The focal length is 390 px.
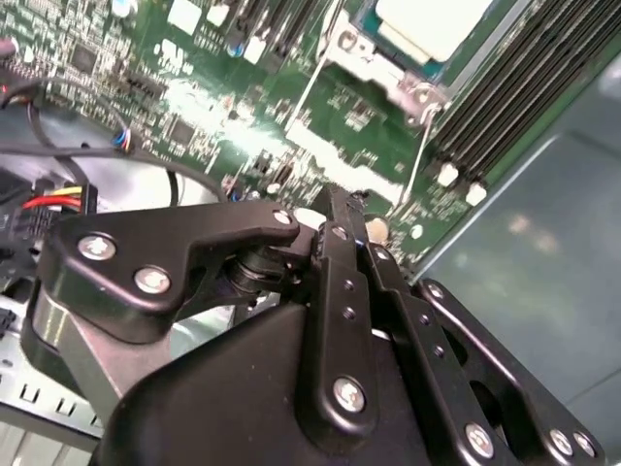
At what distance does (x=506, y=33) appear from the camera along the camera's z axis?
18.1 cm

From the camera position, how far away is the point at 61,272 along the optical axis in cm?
6.3

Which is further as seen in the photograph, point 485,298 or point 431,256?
point 431,256

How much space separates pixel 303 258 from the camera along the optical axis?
0.372 feet

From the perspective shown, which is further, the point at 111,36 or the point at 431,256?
the point at 431,256

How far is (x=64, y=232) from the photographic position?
0.220 feet

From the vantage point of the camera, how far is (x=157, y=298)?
6.5 cm

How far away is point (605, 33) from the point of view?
0.18 metres

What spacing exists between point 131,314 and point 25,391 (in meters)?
0.19

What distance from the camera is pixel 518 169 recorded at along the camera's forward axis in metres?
0.21

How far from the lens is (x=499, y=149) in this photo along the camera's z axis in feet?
0.68

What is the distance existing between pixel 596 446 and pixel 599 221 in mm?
101

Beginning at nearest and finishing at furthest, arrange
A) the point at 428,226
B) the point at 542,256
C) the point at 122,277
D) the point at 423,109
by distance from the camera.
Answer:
1. the point at 122,277
2. the point at 542,256
3. the point at 423,109
4. the point at 428,226

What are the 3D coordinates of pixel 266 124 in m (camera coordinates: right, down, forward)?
(-0.023, -0.057, 0.207)

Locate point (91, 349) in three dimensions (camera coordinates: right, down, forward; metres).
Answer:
(-0.035, 0.019, 0.062)

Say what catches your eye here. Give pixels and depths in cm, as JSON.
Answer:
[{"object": "cpu", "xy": [427, 25], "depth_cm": 17.4}]

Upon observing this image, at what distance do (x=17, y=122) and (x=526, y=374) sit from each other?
26.5 cm

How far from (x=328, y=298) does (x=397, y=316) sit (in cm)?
2.2
